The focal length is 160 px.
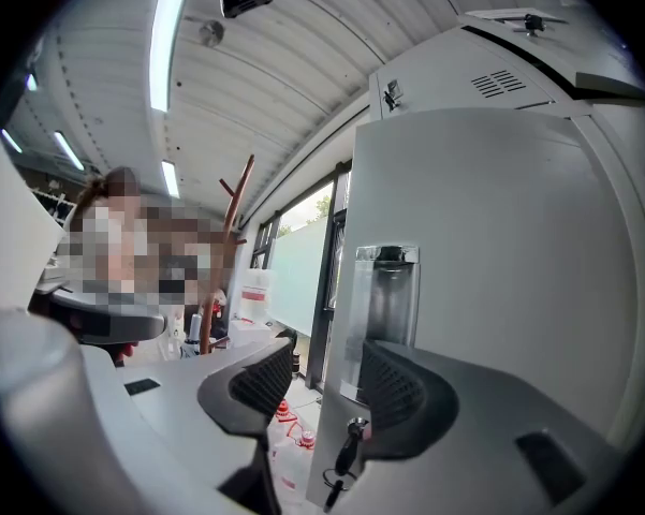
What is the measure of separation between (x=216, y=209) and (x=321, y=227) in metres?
3.330

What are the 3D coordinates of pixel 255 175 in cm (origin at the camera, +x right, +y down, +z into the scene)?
(-112.9, -138.9, 248.3)

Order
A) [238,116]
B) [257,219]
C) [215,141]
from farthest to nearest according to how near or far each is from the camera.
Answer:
[257,219]
[215,141]
[238,116]

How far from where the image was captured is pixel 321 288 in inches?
56.39

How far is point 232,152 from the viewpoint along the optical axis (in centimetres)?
197.7

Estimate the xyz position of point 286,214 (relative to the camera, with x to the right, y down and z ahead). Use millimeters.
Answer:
(-657, -782, 2839)

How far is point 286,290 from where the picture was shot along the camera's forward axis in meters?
2.210

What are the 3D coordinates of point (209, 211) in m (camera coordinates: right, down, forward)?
(-2.890, -1.170, 3.632)

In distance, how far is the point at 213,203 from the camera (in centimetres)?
339.4

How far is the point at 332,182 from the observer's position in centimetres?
189.5

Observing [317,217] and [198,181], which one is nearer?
[317,217]

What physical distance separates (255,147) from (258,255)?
2313 mm

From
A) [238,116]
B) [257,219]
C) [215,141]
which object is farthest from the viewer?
[257,219]

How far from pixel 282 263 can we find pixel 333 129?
73.93 inches

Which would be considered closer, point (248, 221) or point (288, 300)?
point (288, 300)

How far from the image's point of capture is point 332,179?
1.862 metres

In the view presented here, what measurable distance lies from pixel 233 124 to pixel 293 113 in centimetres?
78.3

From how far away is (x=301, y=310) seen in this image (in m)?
1.838

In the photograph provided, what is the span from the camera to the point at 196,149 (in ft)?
6.021

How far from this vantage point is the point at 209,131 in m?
1.566

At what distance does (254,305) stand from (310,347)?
2.084 ft

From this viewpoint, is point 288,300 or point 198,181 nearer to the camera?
point 288,300

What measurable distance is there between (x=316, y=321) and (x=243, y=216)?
3776mm
